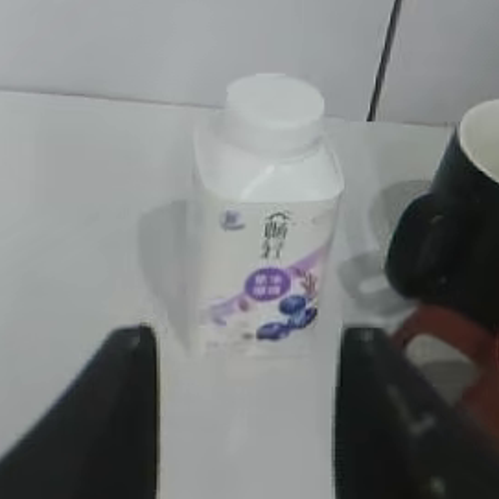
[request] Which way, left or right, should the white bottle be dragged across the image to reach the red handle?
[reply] right
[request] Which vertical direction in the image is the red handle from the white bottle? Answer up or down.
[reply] down
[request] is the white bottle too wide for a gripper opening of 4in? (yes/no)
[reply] no
